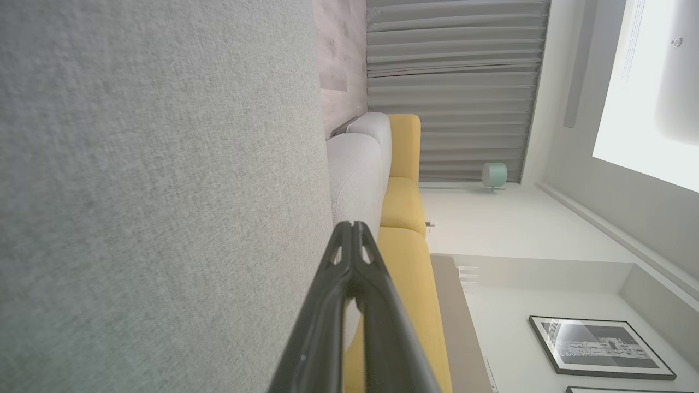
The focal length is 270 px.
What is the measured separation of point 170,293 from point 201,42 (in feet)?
0.424

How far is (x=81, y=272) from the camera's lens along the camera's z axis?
9.1 centimetres

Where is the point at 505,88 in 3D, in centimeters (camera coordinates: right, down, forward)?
(186.2, -146.6, 315.8)

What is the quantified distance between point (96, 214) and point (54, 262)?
2.0 cm

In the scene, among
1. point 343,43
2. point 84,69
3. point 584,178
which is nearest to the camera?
point 84,69

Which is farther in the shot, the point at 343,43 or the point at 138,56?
the point at 343,43

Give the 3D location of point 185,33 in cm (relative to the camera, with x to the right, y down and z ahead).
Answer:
(-8.1, -8.7, 12.7)

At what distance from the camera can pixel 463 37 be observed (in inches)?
119.14

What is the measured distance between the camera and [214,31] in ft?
0.480

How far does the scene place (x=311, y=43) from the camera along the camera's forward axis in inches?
12.35

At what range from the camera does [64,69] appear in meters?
0.082

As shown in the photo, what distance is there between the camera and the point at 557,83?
3.006m

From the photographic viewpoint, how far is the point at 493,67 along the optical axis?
3.099 metres

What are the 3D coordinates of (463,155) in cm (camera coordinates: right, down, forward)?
(150.1, -71.9, 354.1)

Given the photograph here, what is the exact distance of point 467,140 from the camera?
11.339 feet

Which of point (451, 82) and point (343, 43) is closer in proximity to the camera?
point (343, 43)

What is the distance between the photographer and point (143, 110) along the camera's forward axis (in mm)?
109

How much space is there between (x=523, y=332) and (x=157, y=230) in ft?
6.794

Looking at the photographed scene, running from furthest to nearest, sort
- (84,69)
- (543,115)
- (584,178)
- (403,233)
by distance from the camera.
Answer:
1. (543,115)
2. (584,178)
3. (403,233)
4. (84,69)

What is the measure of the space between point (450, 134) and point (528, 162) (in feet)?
3.473

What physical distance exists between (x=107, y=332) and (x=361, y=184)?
2.579 feet

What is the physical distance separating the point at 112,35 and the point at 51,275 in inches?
3.50

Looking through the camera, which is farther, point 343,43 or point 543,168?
point 543,168
